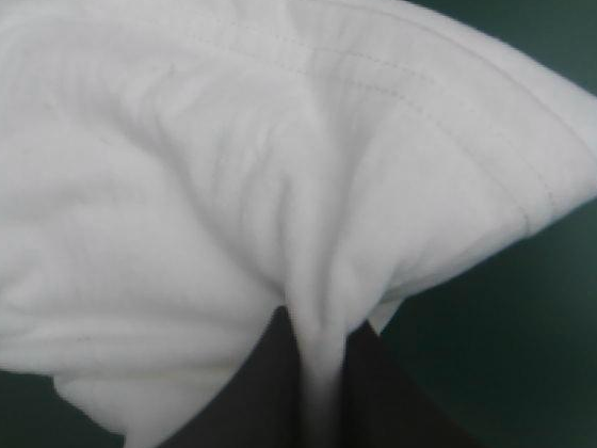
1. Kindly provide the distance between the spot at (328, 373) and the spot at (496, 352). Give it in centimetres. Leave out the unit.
6.5
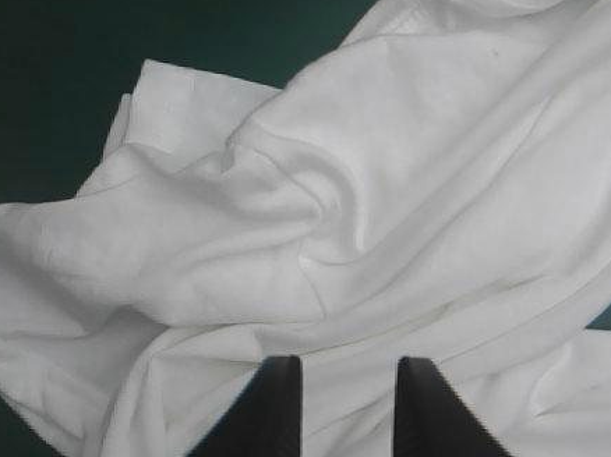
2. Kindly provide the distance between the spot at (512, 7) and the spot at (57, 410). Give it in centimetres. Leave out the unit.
22.8
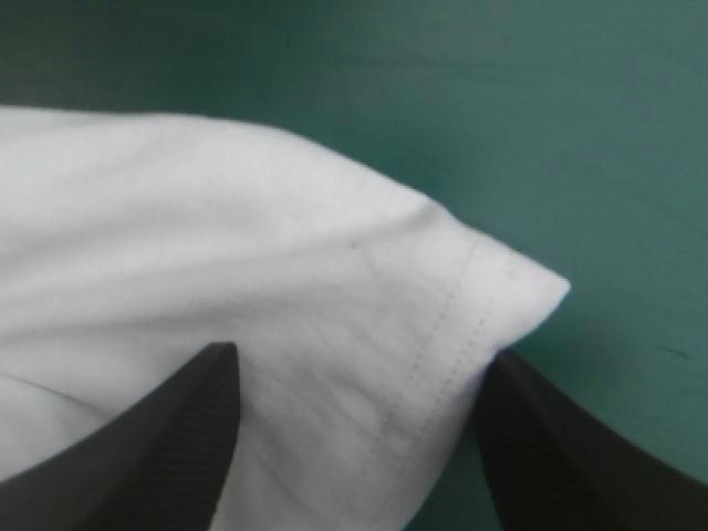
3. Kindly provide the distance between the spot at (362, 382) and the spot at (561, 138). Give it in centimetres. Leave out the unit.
6.7
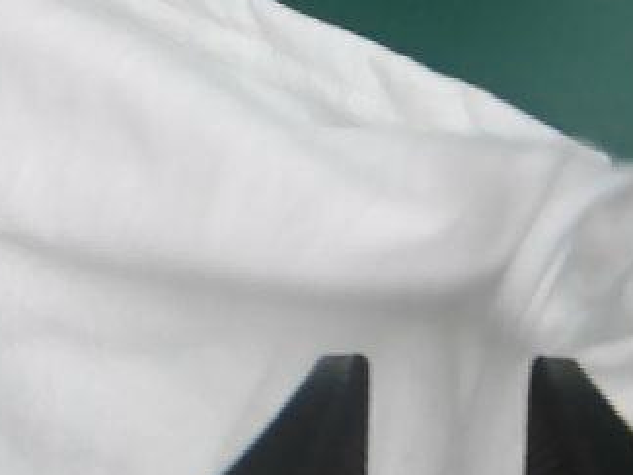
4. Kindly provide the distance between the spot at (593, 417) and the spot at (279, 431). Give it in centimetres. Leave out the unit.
3.2
